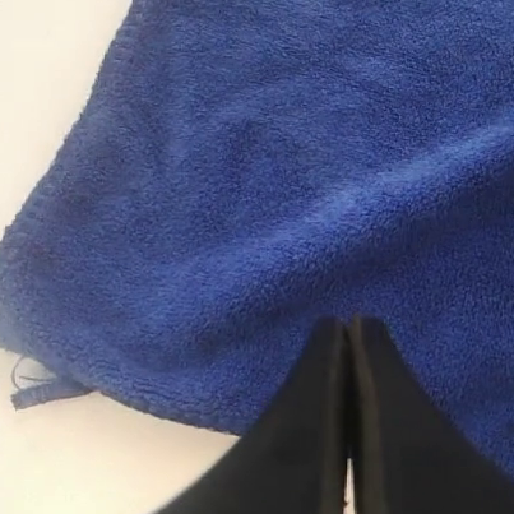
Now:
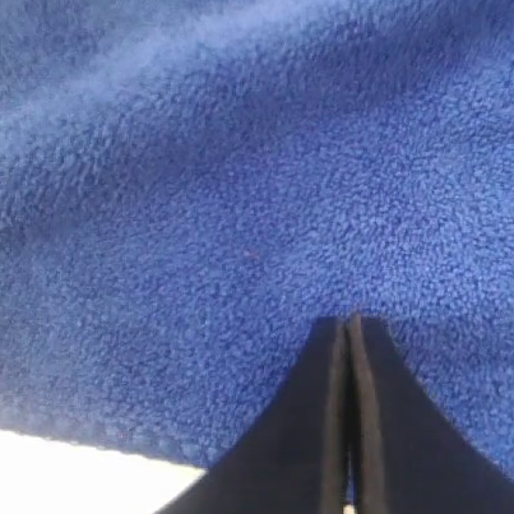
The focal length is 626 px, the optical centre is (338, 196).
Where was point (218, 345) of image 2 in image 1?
hidden
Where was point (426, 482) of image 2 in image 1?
on the gripper
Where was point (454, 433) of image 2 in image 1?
on the gripper
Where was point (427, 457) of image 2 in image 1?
on the gripper
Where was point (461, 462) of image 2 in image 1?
on the gripper
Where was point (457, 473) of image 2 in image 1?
on the gripper
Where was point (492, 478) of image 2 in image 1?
on the gripper
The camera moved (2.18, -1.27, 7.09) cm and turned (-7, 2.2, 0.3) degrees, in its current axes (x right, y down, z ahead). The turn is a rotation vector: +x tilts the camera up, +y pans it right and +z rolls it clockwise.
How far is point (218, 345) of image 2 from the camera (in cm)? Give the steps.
Same point in image 1: hidden, so can't triangulate
Depth ≈ 12.3 cm
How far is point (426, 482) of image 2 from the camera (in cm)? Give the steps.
Same point in image 1: it moves with the camera, so can't triangulate
Depth ≈ 6.7 cm
